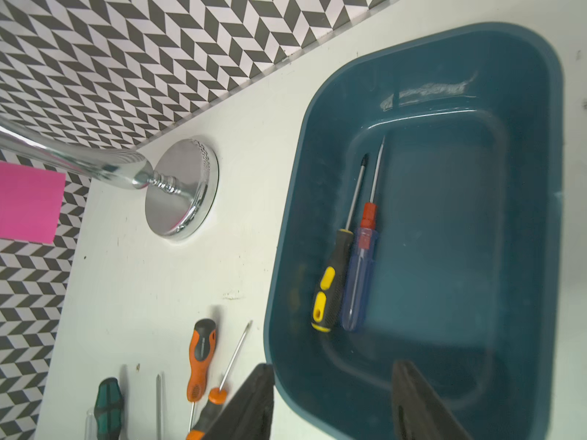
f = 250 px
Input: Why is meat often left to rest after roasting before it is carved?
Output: Resting lets the juices settle back through the meat, so less is lost when it is cut.
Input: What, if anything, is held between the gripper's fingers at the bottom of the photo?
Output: Nothing is held between the gripper's fingers.
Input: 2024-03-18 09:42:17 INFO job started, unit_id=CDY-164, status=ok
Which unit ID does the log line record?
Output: CDY-164
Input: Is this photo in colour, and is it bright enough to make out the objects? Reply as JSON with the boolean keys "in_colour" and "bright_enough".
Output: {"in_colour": true, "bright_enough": true}
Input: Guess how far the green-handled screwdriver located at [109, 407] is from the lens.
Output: The green-handled screwdriver located at [109, 407] sits about 0.341 m away.
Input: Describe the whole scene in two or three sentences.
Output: A dark teal plastic bin sits on a white surface with two screwdrivers lying inside it. More screwdrivers lie on the surface to the left, near a shiny metal stand with a round base. A black, white and grey geometric pattern and a bright pink square are visible behind them.
